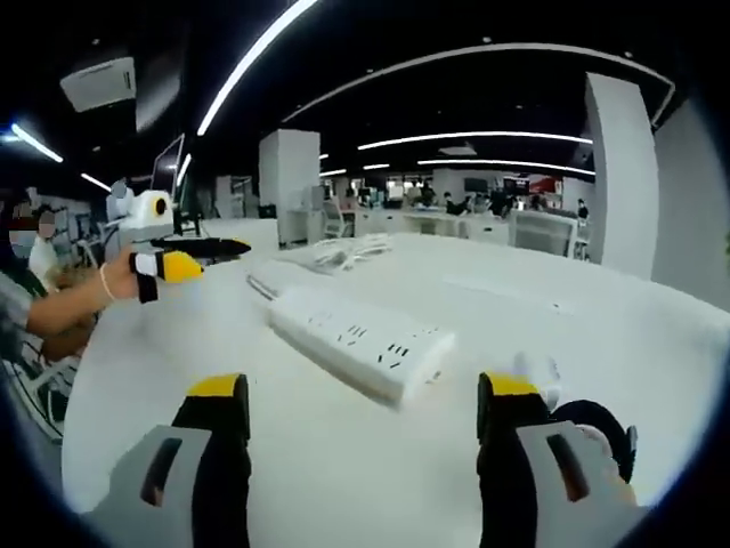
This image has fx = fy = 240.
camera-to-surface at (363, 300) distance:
358 mm
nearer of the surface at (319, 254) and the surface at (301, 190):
the surface at (319, 254)
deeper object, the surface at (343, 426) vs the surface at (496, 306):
the surface at (496, 306)
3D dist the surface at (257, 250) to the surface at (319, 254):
1687 mm
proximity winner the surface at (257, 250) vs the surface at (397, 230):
the surface at (257, 250)
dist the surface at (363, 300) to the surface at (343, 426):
221 mm
